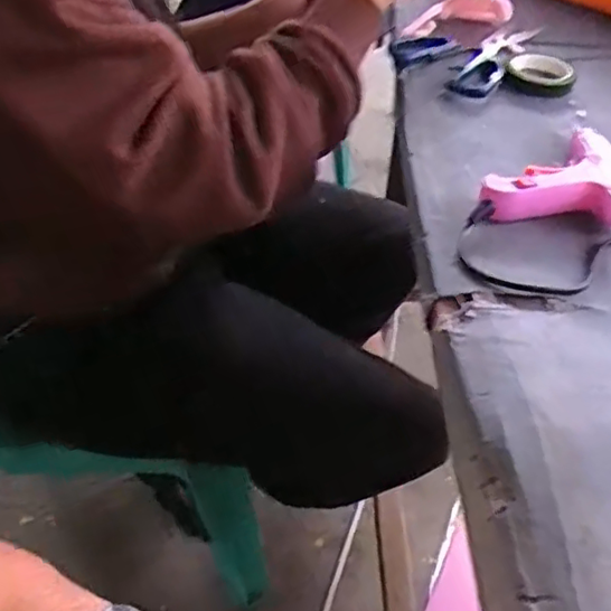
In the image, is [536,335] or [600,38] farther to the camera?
[600,38]

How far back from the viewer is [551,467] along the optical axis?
0.918 ft

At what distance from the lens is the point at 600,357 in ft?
1.106

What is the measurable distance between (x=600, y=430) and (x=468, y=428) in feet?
0.195

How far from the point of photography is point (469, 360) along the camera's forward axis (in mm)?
332

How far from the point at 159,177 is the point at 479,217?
233 mm

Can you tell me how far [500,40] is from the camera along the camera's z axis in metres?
0.600

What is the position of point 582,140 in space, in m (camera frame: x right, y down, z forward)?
(0.197, -0.117, 0.457)

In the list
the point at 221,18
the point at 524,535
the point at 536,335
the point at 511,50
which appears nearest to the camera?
the point at 524,535

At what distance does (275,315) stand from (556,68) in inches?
15.44

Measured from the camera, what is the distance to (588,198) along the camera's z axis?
0.417 m

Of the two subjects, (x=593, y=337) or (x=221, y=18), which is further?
(x=221, y=18)

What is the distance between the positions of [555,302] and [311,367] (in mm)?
433

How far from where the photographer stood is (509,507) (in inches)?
10.69

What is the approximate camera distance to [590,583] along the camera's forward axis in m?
0.243

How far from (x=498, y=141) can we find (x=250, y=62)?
202 millimetres

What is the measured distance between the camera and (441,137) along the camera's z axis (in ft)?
1.629

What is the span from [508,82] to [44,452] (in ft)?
1.940

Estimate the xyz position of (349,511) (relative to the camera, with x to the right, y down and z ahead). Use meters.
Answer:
(0.071, 0.308, 1.019)

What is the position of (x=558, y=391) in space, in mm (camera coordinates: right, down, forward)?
(122, 41, 314)

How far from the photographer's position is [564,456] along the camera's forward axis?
28.4 centimetres

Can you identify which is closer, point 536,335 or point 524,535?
point 524,535

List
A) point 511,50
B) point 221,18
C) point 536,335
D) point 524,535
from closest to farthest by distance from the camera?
1. point 524,535
2. point 536,335
3. point 511,50
4. point 221,18
